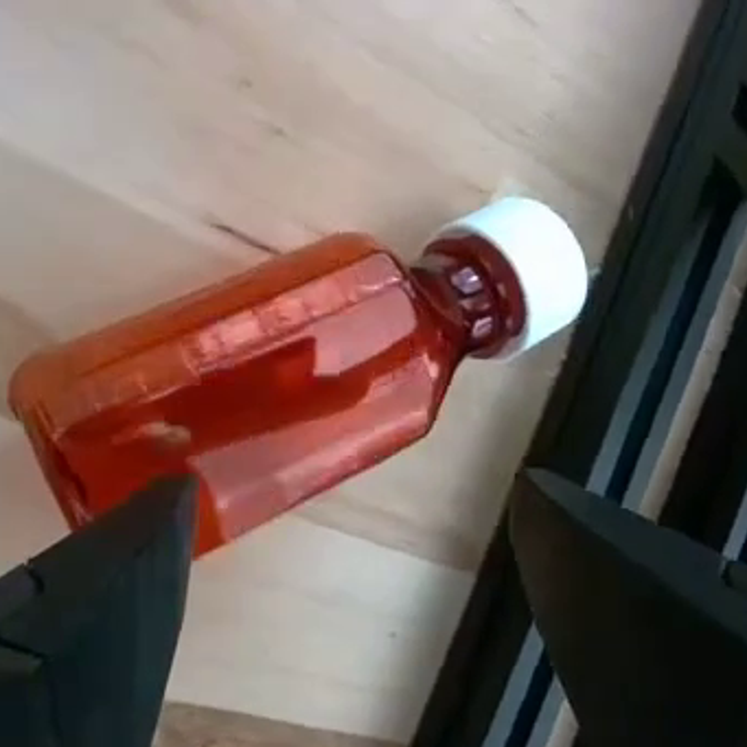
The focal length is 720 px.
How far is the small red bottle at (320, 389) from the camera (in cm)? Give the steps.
True size ≈ 4.2 cm
Edges: (268, 260), (354, 471)
Size in pixels = √((354 - 268)² + (471 - 260)²) = 228 px
Distance from the camera = focal length · true size / size in pixels = 720 · 4.2 / 228 = 13.3 cm
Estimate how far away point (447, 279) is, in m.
0.143
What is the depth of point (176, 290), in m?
0.139
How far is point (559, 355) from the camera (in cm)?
18.0
